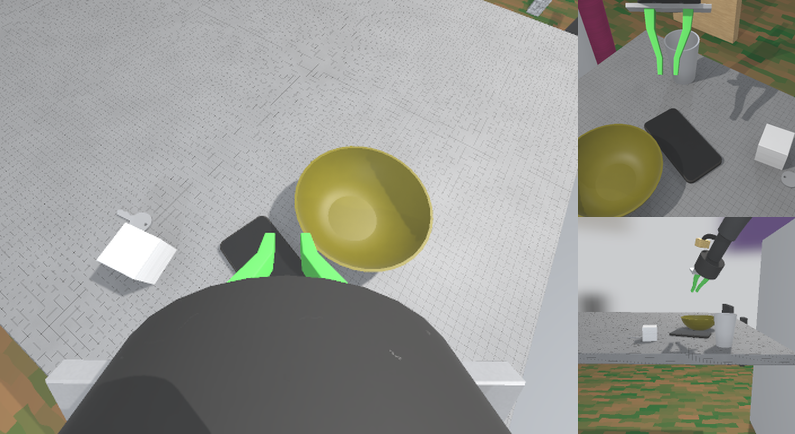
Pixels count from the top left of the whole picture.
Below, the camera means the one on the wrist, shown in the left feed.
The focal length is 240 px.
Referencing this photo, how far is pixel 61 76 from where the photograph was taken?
15.95 inches

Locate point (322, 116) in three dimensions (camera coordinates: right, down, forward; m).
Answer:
(0.054, -0.161, 0.390)

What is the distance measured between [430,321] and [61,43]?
733 millimetres

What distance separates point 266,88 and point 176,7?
0.950 feet

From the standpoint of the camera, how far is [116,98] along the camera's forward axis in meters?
0.390

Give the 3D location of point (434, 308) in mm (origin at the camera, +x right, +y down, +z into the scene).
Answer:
(169, 107, 283)

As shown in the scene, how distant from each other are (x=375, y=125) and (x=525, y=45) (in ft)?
1.278

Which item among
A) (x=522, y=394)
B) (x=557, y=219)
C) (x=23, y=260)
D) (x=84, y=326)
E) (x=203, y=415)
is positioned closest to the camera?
(x=203, y=415)

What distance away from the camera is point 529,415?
0.451 m

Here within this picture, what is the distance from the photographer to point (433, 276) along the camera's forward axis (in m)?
0.297

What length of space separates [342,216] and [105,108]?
0.402 meters

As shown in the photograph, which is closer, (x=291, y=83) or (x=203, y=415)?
(x=203, y=415)

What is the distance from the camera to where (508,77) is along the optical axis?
1.445ft

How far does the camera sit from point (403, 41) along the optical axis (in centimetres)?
47.0

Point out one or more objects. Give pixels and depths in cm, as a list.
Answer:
- block [137, 255]: 25.0 cm
- key [137, 219]: 30.9 cm
- bowl [364, 208]: 32.5 cm

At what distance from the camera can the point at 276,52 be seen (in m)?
0.446

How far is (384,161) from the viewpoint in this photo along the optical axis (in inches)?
12.20

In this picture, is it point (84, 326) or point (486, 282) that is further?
point (486, 282)
